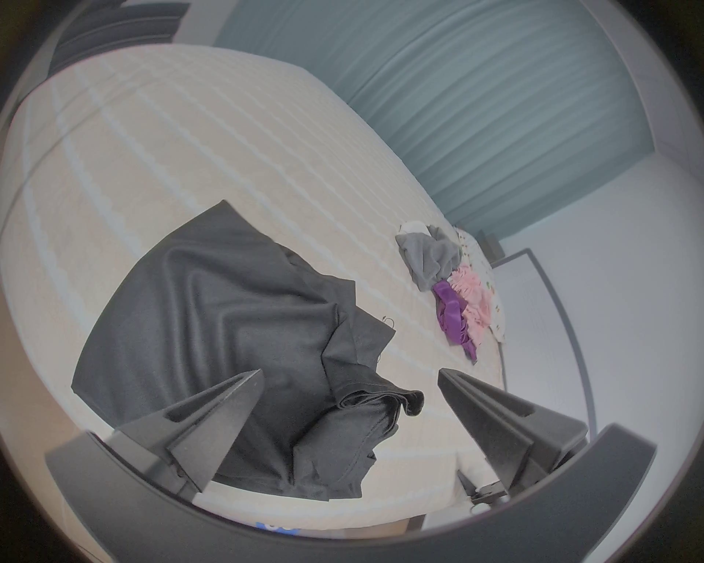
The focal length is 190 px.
### Taking 10 cm as the threshold, is the spot at pixel (240, 247) beyond it from the camera? Write 1 for yes and 0 for no.
1

### Please report the distance between the lens and the spot at pixel (269, 442).
The spot at pixel (269, 442) is at a depth of 11.7 cm.

### Let me know the depth of the spot at pixel (274, 330).
Along the camera's viewing axis, the spot at pixel (274, 330) is 16.4 cm out.

